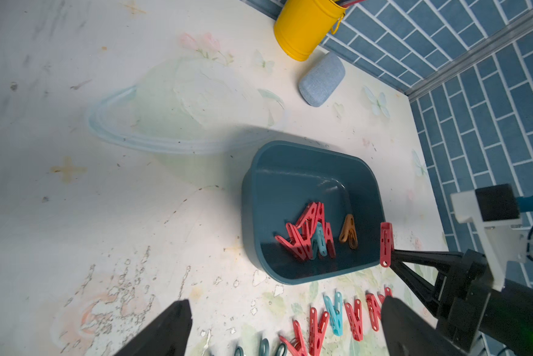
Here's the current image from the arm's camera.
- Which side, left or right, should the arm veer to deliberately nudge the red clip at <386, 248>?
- right
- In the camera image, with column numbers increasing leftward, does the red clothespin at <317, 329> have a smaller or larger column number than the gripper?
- smaller
